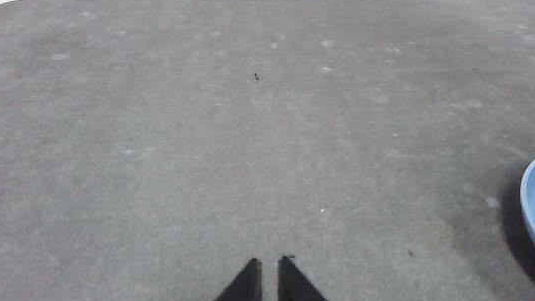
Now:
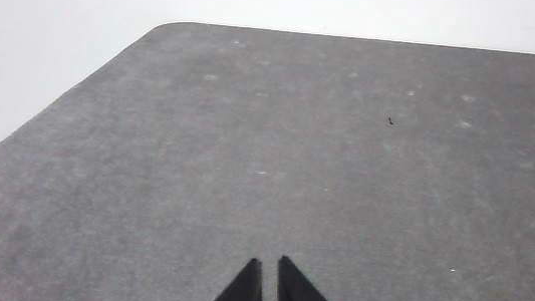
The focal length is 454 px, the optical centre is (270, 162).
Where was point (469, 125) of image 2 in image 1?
[329, 69]
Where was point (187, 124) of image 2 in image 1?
[38, 114]
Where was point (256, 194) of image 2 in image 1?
[124, 175]
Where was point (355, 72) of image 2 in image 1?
[218, 31]
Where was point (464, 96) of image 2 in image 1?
[323, 42]
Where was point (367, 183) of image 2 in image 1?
[238, 142]
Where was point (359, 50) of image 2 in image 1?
[220, 8]
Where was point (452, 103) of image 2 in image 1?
[312, 50]
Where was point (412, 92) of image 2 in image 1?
[275, 45]
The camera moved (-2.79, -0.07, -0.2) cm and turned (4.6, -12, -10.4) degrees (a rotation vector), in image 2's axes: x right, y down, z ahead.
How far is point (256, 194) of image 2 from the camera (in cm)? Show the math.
Same point in image 1: (124, 175)
Lens distortion: small
With the camera's turn undone = (124, 175) rotated by (-4.6, 12, 10.4) degrees = (220, 193)
Shift in x = 220 - 256 = -36 px
Pixels from centre = 220 - 270 = -50 px
Depth = (focal length · move right - pixels from centre · move ahead) / shift = (454 · (-2.79) - (-50) · (-0.2)) / (-36) = (-1266.66 - 10) / (-36) = -1276.66 / (-36) = 35.5 cm
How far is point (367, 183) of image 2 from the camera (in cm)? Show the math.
Same point in image 1: (238, 142)
Lens distortion: small
With the camera's turn undone = (238, 142) rotated by (-4.6, 12, 10.4) degrees = (334, 182)
Shift in x = 334 - 367 = -33 px
Pixels from centre = 334 - 270 = 64 px
Depth = (focal length · move right - pixels from centre · move ahead) / shift = (454 · (-2.79) - 64 · (-0.2)) / (-33) = (-1266.66 - (-12.8)) / (-33) = -1253.86 / (-33) = 38.0 cm
